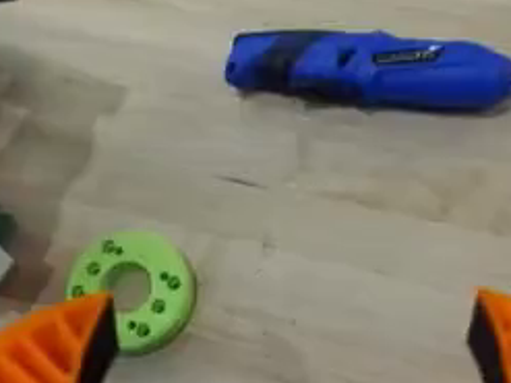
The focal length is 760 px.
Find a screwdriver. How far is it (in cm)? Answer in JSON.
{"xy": [371, 67], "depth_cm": 52.9}
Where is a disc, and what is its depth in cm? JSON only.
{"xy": [135, 290], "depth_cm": 54.7}
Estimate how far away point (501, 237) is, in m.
0.520
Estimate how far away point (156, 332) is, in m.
0.517
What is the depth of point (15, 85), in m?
0.627
